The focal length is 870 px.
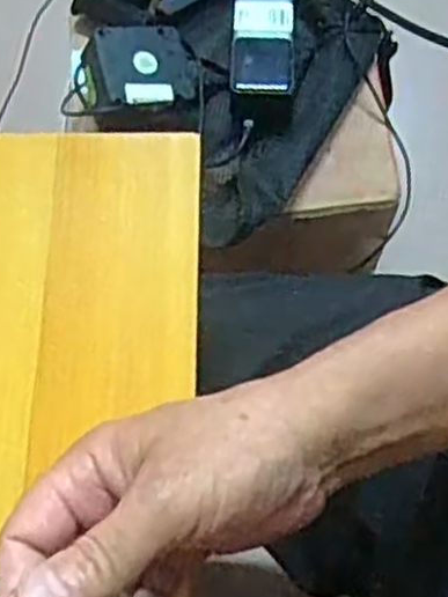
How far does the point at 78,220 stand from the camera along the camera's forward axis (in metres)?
0.46

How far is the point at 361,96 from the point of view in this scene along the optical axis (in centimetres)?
76.5

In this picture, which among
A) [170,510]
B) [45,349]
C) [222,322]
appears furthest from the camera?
[222,322]

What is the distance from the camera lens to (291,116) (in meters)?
0.75

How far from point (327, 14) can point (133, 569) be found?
59.1cm

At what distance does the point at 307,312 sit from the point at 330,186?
226mm

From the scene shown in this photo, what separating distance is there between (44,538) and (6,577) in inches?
0.70

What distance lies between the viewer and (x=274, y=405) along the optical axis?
0.35 m

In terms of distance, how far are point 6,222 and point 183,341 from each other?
0.11 metres

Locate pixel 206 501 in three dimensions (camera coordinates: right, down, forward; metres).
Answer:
(-0.005, 0.070, 0.328)

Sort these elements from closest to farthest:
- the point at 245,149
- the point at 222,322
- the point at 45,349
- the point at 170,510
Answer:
1. the point at 170,510
2. the point at 45,349
3. the point at 222,322
4. the point at 245,149

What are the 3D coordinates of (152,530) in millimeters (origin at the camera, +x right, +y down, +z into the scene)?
(-24, 78, 325)

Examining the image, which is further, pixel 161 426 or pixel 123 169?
pixel 123 169

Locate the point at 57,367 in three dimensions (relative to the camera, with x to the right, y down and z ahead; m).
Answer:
(-0.081, 0.032, 0.444)

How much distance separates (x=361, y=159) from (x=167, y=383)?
397 mm

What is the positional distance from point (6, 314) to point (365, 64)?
1.502 ft

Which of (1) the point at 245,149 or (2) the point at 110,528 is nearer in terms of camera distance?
(2) the point at 110,528

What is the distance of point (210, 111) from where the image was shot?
2.488 feet

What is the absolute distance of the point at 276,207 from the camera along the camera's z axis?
74.4cm

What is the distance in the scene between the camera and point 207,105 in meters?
0.76

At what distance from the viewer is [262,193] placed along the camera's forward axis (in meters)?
0.74

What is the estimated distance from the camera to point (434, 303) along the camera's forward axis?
0.38 meters
